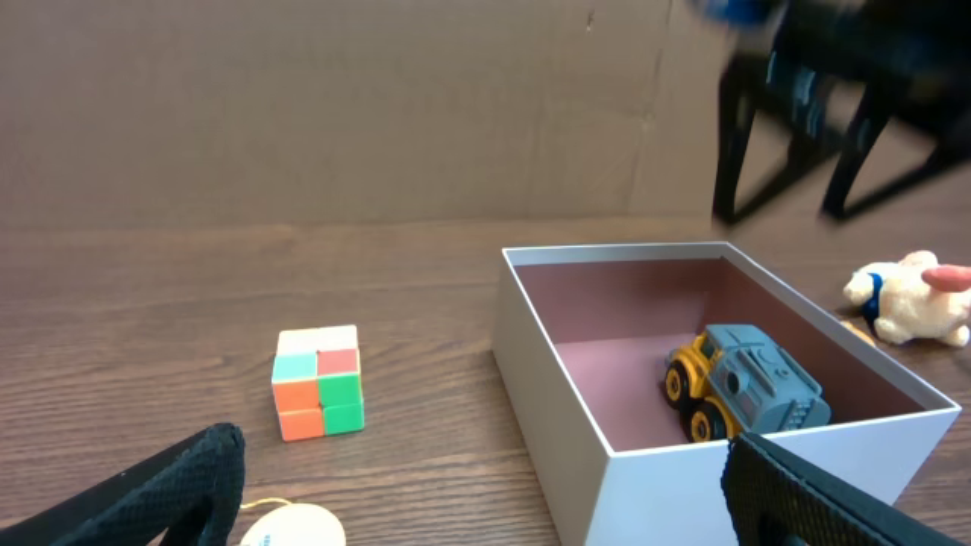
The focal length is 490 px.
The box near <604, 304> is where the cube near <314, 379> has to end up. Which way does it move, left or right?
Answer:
right
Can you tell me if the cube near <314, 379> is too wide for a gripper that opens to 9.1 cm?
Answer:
Nope
